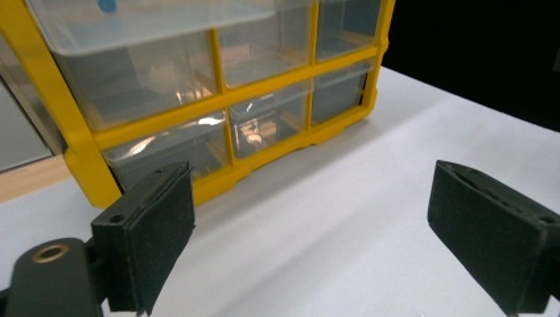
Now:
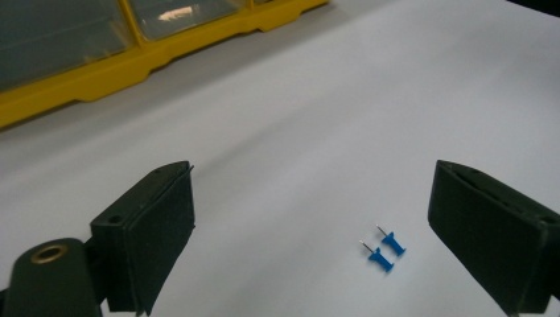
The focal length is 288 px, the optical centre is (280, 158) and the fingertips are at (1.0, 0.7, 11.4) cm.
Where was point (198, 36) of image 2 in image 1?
[271, 153]
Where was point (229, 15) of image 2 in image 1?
[292, 136]
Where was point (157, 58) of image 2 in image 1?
[243, 172]
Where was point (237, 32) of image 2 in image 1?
[297, 147]
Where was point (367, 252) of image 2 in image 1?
out of view
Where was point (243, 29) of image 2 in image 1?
[302, 145]
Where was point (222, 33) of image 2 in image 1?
[287, 149]
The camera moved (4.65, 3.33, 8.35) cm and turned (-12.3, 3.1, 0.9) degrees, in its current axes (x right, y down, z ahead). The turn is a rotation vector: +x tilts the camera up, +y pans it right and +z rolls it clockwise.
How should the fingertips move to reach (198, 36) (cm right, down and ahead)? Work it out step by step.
Same point in image 1: (271, 153)
Lens distortion: small
With the camera's turn undone = (271, 153) rotated by (12.3, -3.1, -0.9) degrees = (254, 90)
Disparity in x = 254 - 198 = 56 px
Pixels from centre = 254 - 280 = -26 px
Depth = (focal length · move right - pixels from centre · move ahead) / disparity = (288 · 4.65 - (-26) · 8.35) / 56 = (1339.2 - (-217.1)) / 56 = 1556.3 / 56 = 27.8 cm
Right of the camera = (x - centre x) · depth / focal length = (198 - 280) · 27.8 / 288 = -7.9 cm
Down from the camera = (y - centre y) · depth / focal length = (36 - 158) · 27.8 / 288 = -11.8 cm
From the fingertips = (right, down, depth) - fingertips = (-7.9, -11.8, 27.8) - (1.0, 0.7, 11.4) = (-8.9, -12.5, 16.4) cm
Would the fingertips close on that exact spot? no
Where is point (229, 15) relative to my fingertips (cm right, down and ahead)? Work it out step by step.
Same point in image 1: (292, 136)
Lens distortion: small
With the camera's turn undone = (292, 136) rotated by (12.3, -3.1, -0.9) degrees = (276, 72)
Disparity in y = 72 - 15 = 57 px
Pixels from centre = 72 - 158 = -86 px
Depth = (focal length · move down - pixels from centre · move ahead) / disparity = (288 · 3.33 - (-86) · 8.35) / 57 = (959.04 - (-718.1)) / 57 = 1677.14 / 57 = 29.4 cm
Right of the camera ≈ -5.3 cm
Down from the camera ≈ -14.7 cm
From the fingertips = (right, down, depth) - fingertips = (-5.3, -14.7, 29.4) - (1.0, 0.7, 11.4) = (-6.3, -15.4, 18.0) cm
Would the fingertips close on that exact spot? no
